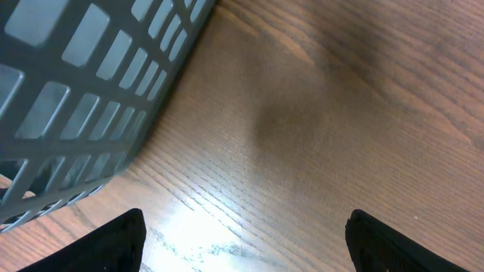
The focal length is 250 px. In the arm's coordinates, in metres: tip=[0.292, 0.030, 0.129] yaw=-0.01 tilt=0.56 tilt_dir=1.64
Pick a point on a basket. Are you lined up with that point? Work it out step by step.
Basket: at (83, 90)
Going straight down, the gripper lands at: (249, 186)
Gap right in the picture ≈ -0.078 m
Gap up in the picture ≈ 0.057 m
Picture right, in the arm's axes = (cos(yaw), sin(yaw)) = (cos(-0.01), sin(-0.01)) = (1.000, -0.010)
Picture up, in the arm's axes = (-sin(yaw), cos(yaw)) = (0.010, 1.000)
Move = gap right × picture right + gap up × picture up = -0.078 × (1.000, -0.010) + 0.057 × (0.010, 1.000) = (-0.077, 0.058) m
New position = tip + move = (0.292, 0.030) + (-0.077, 0.058) = (0.215, 0.088) m
Length of the move = √((-0.077)² + 0.058²) = 0.096 m
Lined up (within 0.02 m)? 0.096 ≥ 0.02, so no
